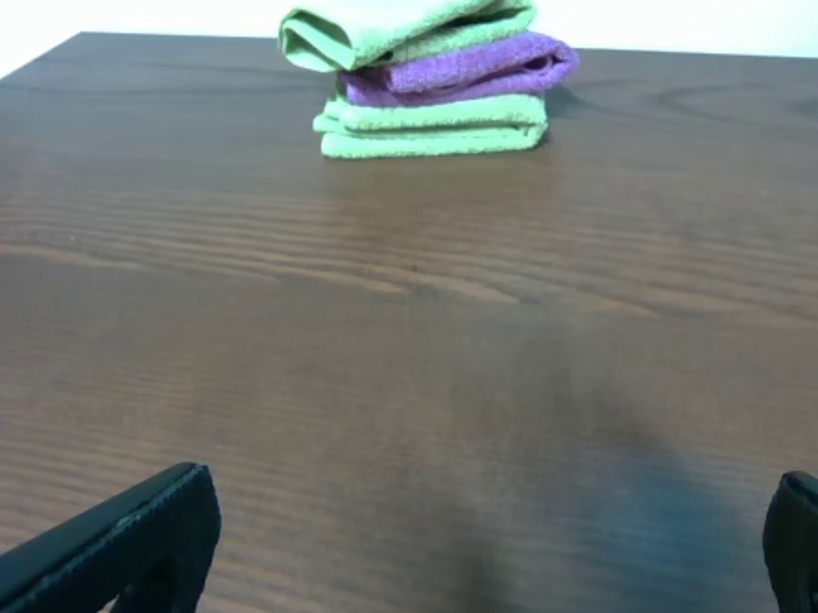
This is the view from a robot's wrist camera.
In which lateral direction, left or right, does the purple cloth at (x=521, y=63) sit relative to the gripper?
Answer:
right
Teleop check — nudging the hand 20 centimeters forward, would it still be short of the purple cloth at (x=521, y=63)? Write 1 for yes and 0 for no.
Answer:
1
